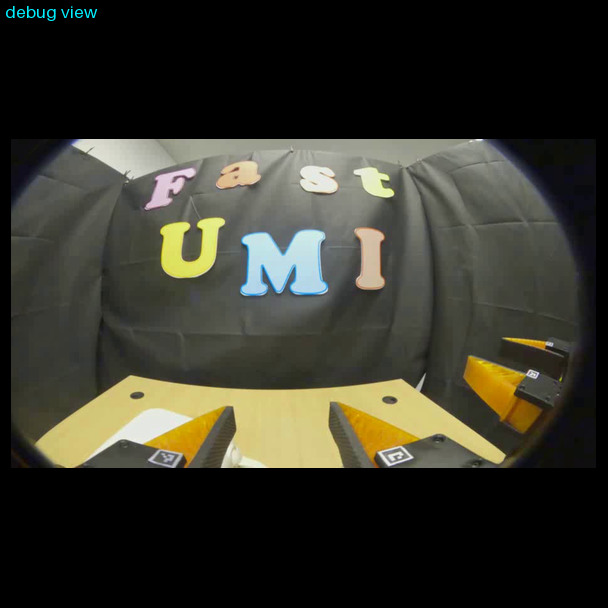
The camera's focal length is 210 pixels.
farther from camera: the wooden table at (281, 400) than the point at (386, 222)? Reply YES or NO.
NO
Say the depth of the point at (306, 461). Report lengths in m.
~0.34 metres
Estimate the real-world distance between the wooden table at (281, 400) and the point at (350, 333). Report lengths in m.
~0.56 metres
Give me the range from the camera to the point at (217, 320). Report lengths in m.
~0.96 metres
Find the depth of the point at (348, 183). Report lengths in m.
~1.10 metres
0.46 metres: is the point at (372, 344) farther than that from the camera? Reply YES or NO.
YES
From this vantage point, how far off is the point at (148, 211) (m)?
~0.90 metres
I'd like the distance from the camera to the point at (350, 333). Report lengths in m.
~1.06 metres
